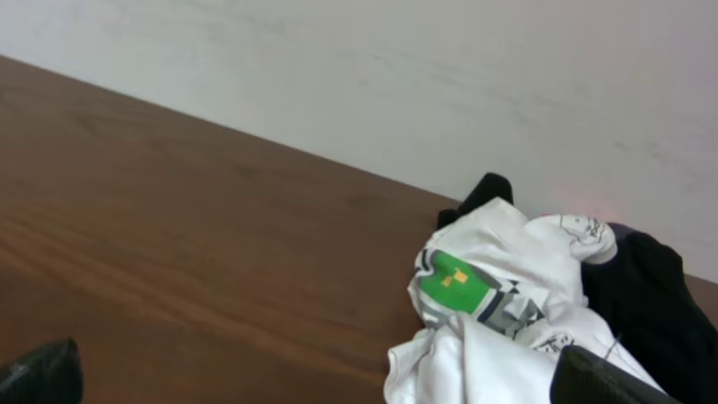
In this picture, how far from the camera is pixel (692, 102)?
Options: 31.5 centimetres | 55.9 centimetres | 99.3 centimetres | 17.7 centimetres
55.9 centimetres
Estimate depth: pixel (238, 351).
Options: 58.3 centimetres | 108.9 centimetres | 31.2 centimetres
31.2 centimetres
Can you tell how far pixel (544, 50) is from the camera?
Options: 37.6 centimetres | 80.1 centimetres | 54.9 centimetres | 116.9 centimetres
54.9 centimetres
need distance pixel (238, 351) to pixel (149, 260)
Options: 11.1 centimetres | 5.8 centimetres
11.1 centimetres
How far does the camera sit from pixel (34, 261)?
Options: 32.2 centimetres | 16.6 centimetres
32.2 centimetres
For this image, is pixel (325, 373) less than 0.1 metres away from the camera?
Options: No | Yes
No
